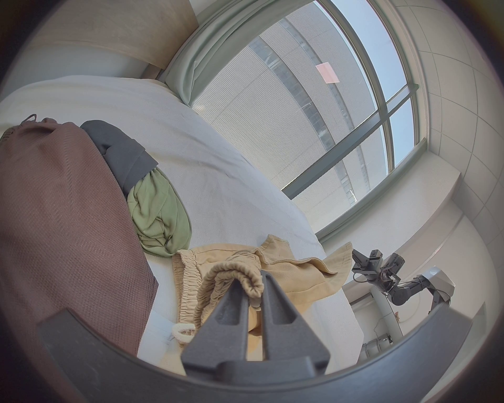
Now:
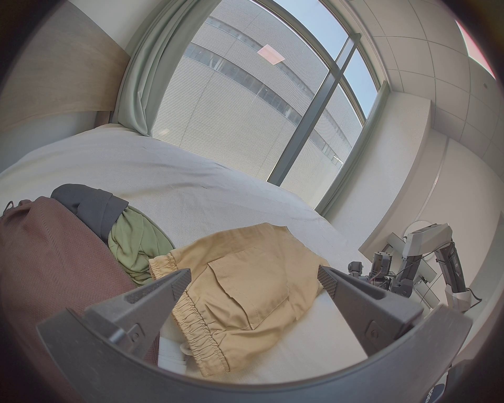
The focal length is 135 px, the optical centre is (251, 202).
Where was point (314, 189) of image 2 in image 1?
[321, 214]
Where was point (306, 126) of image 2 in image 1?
[336, 153]
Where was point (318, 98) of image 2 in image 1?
[358, 131]
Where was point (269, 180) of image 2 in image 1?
[284, 190]
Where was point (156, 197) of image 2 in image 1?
[183, 168]
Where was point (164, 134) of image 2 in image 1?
[201, 109]
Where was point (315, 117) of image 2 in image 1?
[347, 149]
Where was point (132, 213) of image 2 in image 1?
[159, 176]
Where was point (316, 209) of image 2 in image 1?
[316, 234]
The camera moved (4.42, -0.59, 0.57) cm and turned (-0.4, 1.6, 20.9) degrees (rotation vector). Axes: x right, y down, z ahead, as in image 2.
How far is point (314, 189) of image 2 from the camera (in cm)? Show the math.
Same point in image 1: (321, 214)
Lens distortion: too large to triangulate
Depth by eye ≈ 179.2 cm
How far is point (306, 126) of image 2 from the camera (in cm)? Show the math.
Same point in image 1: (336, 153)
Lens distortion: too large to triangulate
Depth by eye ≈ 123.5 cm
